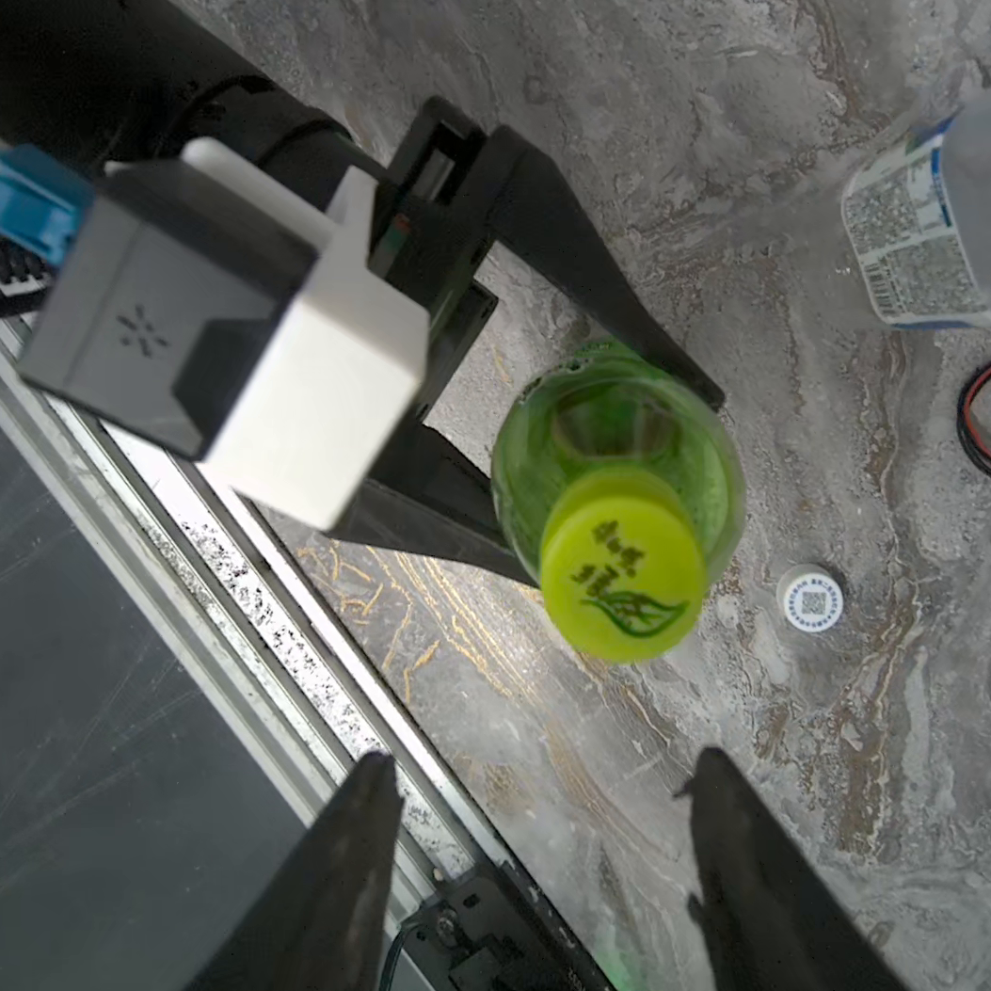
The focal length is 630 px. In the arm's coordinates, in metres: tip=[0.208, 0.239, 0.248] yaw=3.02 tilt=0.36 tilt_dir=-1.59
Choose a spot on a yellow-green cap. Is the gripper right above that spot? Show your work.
Yellow-green cap: at (625, 582)
Spot straight below the gripper: (567, 482)
Offset right in the image ~ 0.012 m
Offset up in the image ~ 0.023 m, ignoring height (the point only appears below the landing spot because of the viewpoint)
Image right, in the arm's axes = (cos(yaw), sin(yaw)) = (cos(3.02), sin(3.02)) = (-0.993, 0.121)
Image up, in the arm's axes = (-sin(yaw), cos(yaw)) = (-0.121, -0.993)
Move = offset right * image right + offset up * image up = 0.012 * (-0.993, 0.121) + 0.023 * (-0.121, -0.993) = (-0.015, -0.021) m
Target = tip + move = (0.208, 0.239) + (-0.015, -0.021) = (0.193, 0.218) m
Length of the move = sqrt((-0.015)**2 + (-0.021)**2) = 0.026 m
Lined up (within 0.02 m)? 0.026 >= 0.02, so no
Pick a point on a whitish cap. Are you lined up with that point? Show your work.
Whitish cap: at (809, 603)
Spot straight below the gripper: (567, 482)
Offset right in the image ~ 0.124 m
Offset up in the image ~ -0.054 m
Image right, in the arm's axes = (cos(yaw), sin(yaw)) = (cos(3.02), sin(3.02)) = (-0.993, 0.121)
Image up, in the arm's axes = (-sin(yaw), cos(yaw)) = (-0.121, -0.993)
Move = offset right * image right + offset up * image up = 0.124 * (-0.993, 0.121) + (-0.054) * (-0.121, -0.993) = (-0.117, 0.069) m
Target = tip + move = (0.208, 0.239) + (-0.117, 0.069) = (0.091, 0.308) m
Length of the move = sqrt((-0.117)**2 + 0.069**2) = 0.136 m
Lined up (within 0.02 m)? 0.136 >= 0.02, so no
